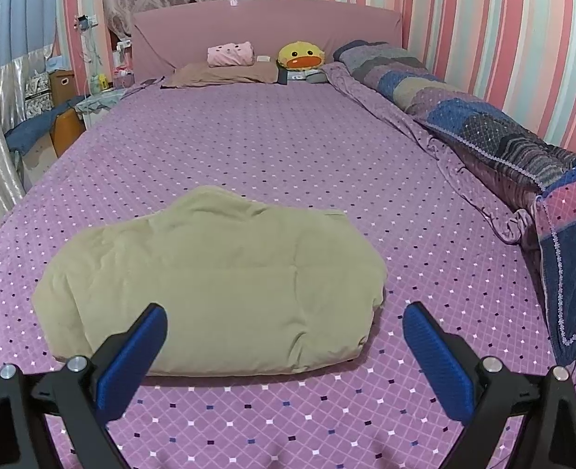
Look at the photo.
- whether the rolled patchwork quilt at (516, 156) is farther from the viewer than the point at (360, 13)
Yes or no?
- No.
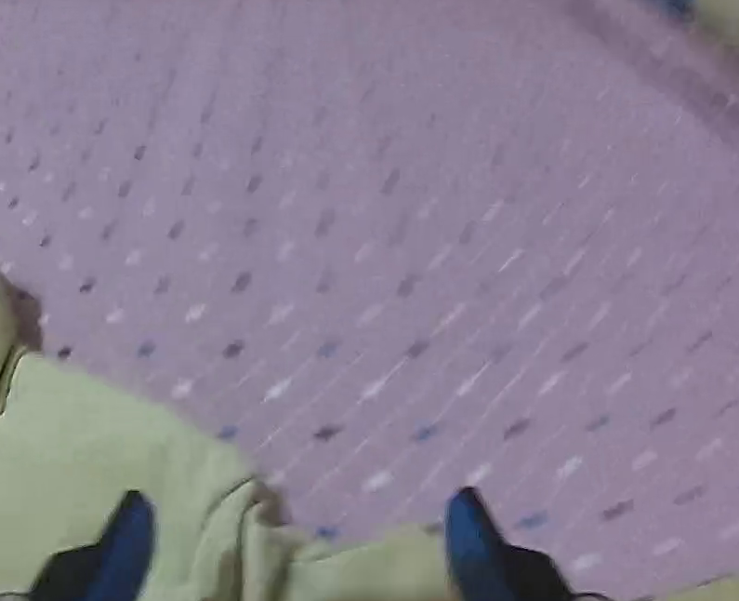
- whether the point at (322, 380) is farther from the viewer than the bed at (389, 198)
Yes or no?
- No.
